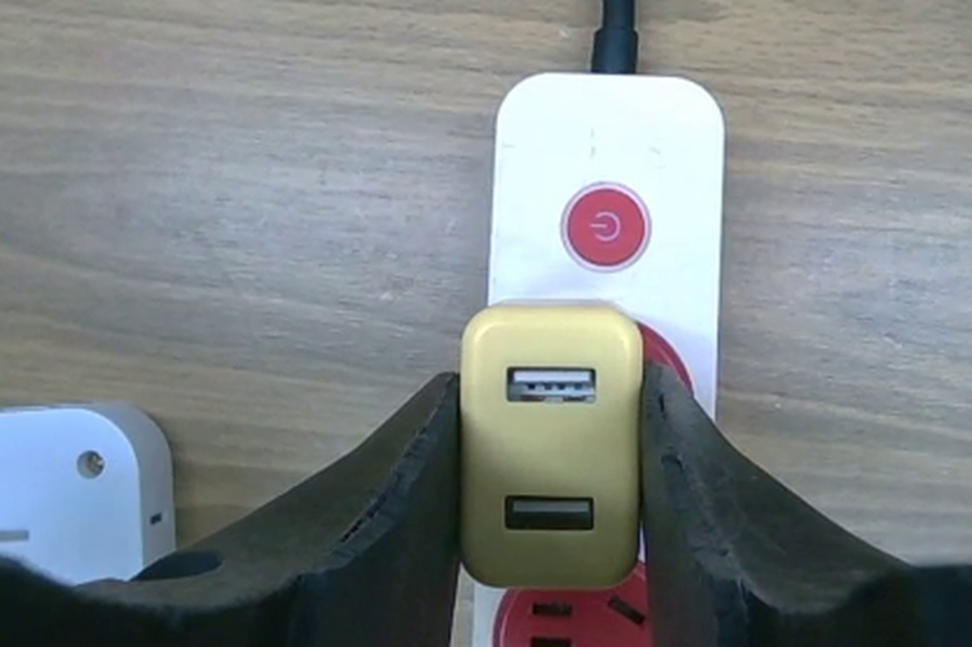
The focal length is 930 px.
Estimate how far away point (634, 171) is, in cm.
18.2
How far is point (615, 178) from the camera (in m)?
0.18
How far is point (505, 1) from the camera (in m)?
0.21
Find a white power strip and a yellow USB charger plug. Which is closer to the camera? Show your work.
White power strip: pixel (603, 199), depth ~ 18.1 cm
Yellow USB charger plug: pixel (550, 435), depth ~ 12.8 cm
Compare the depths: 12.8 < 18.1
Closer to the camera: yellow USB charger plug
